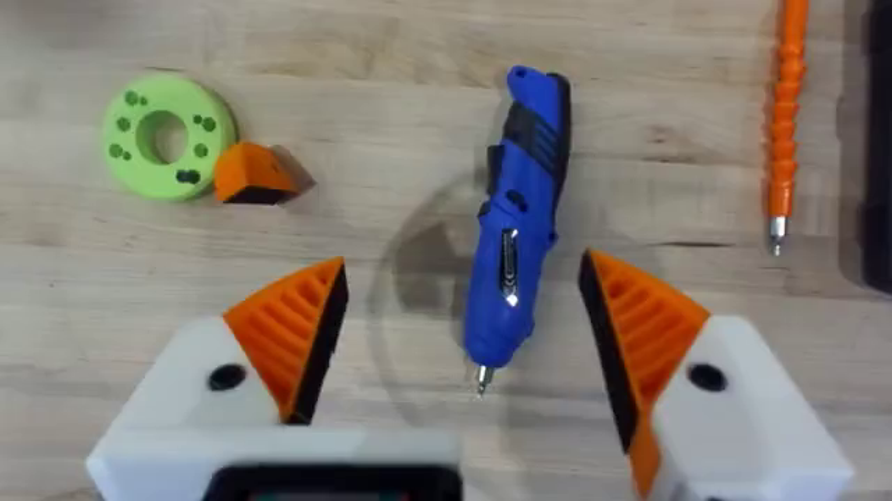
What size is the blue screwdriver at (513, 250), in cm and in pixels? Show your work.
Real span ≈ 20.3 cm
Edge pixels: (495, 370), (541, 72)
Apparent span = √((541 - 495)² + (370 - 72)²) = 302 px
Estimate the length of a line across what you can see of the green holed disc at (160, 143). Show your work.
Real span ≈ 8.7 cm
Edge pixels: (135, 189), (194, 82)
Apparent span = √((194 - 135)² + (189 - 82)²) = 122 px
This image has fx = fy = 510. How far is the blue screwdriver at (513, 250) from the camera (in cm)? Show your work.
Distance from the camera = focal length · real span / apparent span = 510 · 20.3 / 302 = 34.3 cm
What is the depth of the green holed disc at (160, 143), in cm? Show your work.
Distance from the camera = focal length · real span / apparent span = 510 · 8.7 / 122 = 36.4 cm
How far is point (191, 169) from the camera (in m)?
0.359
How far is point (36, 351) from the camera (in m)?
0.388
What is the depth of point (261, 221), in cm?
38.0
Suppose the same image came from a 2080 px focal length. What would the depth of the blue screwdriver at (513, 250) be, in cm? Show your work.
Distance from the camera = focal length · real span / apparent span = 2080 · 20.3 / 302 = 139.8 cm
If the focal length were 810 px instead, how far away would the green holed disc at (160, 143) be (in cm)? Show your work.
Distance from the camera = focal length · real span / apparent span = 810 · 8.7 / 122 = 57.8 cm
